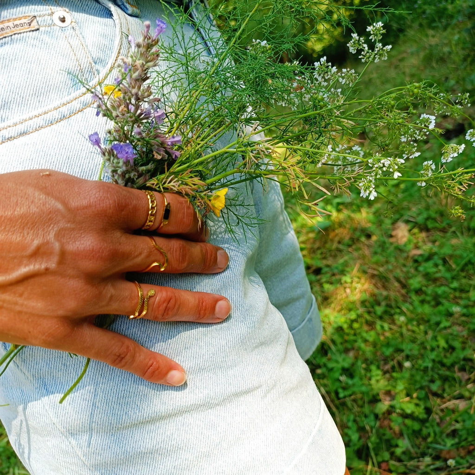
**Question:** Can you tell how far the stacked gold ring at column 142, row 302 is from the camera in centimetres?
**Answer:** The camera is 38.2 centimeters from the stacked gold ring at column 142, row 302.

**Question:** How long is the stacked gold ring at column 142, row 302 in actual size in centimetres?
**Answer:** It's 1.9 centimeters long.

